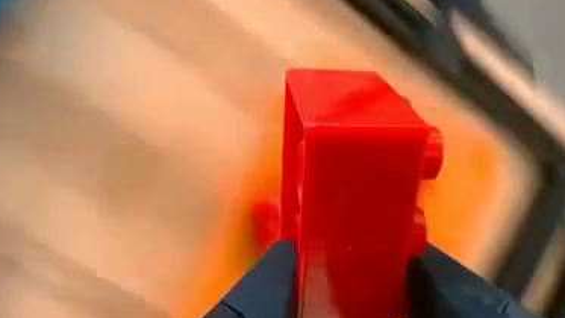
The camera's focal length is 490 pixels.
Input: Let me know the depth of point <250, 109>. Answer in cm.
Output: 29.8 centimetres
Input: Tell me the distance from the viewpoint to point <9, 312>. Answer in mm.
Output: 260 millimetres
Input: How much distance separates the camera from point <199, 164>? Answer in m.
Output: 0.289 metres
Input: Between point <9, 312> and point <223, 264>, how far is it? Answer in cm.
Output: 11.3 centimetres
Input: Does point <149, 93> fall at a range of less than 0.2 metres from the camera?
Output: No
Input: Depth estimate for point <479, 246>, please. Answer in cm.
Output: 33.5 centimetres
